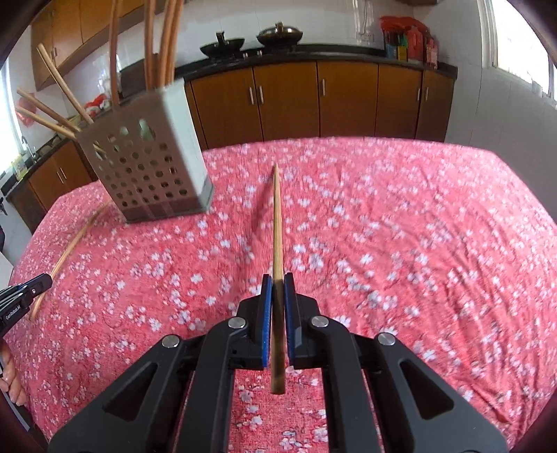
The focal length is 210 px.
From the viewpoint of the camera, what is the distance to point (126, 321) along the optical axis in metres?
0.145

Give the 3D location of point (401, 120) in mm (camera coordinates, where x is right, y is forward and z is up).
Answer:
(910, 1257, 784)

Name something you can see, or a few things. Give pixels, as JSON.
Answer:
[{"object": "window", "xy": [515, 45]}]

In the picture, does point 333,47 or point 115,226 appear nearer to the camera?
point 115,226

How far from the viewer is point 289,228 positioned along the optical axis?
0.207 metres

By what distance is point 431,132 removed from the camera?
1.309 m

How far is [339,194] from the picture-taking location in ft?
0.773

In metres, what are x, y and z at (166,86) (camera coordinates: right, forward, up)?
(-0.095, 0.136, 0.119)

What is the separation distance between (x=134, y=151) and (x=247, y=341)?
20.5cm

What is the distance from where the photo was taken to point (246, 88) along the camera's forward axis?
1.082 m

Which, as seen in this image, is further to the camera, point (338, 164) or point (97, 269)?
point (338, 164)

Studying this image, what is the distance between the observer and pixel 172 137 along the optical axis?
169mm

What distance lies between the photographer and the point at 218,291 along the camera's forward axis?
0.538 feet

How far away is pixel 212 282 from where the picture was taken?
0.562 feet

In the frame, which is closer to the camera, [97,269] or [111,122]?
[111,122]

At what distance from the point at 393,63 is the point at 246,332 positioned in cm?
161.8

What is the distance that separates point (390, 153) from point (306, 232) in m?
0.226

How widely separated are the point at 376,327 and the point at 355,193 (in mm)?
154
